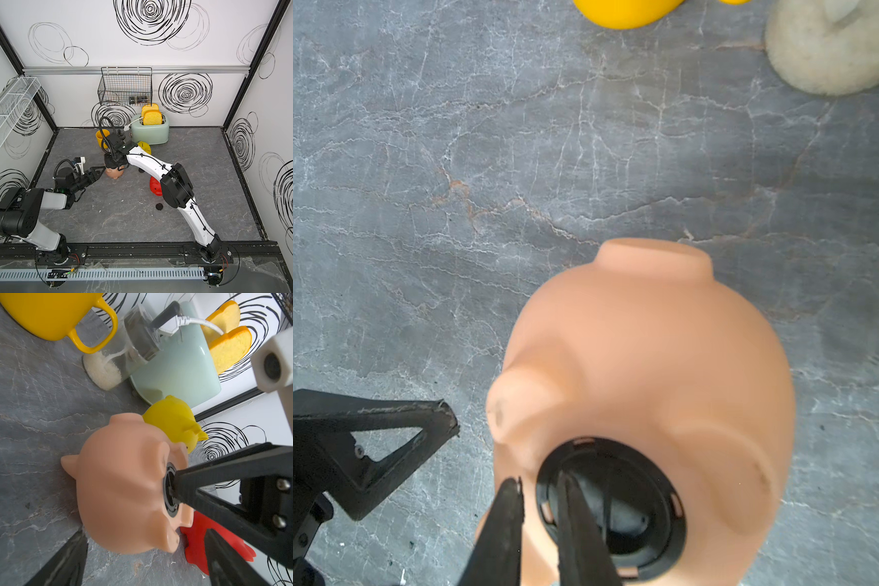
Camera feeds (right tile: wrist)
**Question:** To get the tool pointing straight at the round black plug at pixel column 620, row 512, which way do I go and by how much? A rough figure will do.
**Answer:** right by 1 in; down by 0 in

